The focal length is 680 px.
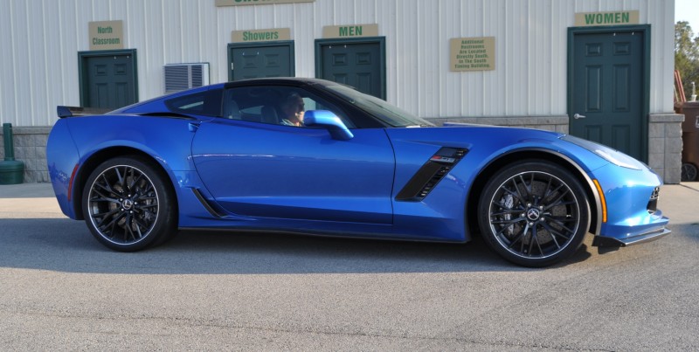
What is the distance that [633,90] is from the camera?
10547 millimetres

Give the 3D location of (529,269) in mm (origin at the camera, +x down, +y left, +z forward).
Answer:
(626, -1208, 4535)

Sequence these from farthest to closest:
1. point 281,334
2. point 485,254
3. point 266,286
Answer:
1. point 485,254
2. point 266,286
3. point 281,334

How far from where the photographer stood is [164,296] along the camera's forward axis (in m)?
4.05

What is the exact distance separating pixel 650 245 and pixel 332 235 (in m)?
2.50

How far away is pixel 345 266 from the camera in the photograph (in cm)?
475

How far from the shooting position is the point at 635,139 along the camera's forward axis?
34.7ft

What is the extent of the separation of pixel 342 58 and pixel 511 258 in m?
7.29

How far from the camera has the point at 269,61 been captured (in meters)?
11.4

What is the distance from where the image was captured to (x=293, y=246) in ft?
18.0

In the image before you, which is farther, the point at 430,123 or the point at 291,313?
the point at 430,123

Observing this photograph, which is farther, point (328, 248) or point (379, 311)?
point (328, 248)

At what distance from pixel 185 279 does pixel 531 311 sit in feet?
7.32

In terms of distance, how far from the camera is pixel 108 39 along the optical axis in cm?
1180

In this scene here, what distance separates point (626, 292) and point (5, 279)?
395 centimetres

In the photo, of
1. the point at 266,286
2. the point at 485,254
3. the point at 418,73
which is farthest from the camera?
the point at 418,73

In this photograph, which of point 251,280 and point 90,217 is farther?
point 90,217

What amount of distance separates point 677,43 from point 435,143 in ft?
185

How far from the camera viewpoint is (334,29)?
11141mm

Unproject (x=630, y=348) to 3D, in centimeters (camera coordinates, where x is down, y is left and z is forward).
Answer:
(78, -127, 305)

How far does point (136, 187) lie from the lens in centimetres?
530

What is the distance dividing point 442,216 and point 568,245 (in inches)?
33.0

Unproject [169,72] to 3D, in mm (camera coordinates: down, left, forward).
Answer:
(-1758, 3077, 11555)
